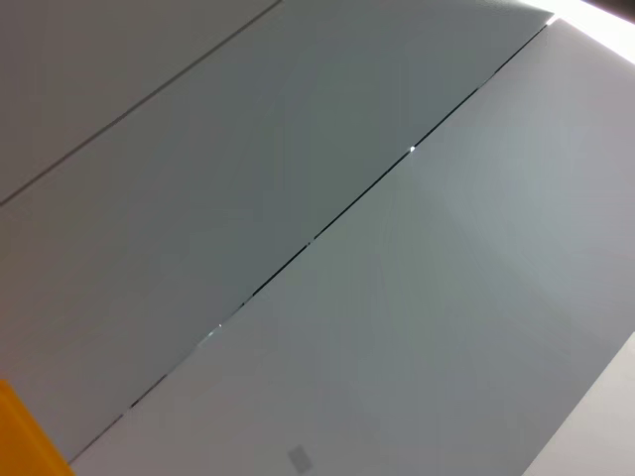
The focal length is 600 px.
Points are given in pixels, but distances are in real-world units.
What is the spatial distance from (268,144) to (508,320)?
0.42m

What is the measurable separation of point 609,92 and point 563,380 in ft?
1.65

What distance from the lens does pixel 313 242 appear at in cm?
87.9

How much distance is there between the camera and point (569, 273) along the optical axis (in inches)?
33.70

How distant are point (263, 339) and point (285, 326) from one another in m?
0.03

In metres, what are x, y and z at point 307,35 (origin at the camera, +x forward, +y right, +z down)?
(0.587, -0.003, -0.199)

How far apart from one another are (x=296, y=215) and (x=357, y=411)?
26.3 centimetres

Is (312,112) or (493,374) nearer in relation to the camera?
(312,112)

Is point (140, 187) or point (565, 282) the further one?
point (565, 282)

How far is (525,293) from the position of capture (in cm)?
84.3

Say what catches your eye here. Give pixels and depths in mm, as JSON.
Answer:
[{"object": "trash can", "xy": [15, 435], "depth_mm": 450}]

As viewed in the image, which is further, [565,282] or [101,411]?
[565,282]

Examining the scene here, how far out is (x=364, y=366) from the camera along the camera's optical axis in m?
0.80

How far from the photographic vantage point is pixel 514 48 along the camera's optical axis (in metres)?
1.01

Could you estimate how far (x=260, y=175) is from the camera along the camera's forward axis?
67.4cm

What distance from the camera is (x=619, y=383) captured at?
2.848 feet

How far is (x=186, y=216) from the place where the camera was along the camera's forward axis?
24.21 inches

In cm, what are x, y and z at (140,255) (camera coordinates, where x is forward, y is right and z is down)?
(59.5, -16.7, 1.5)
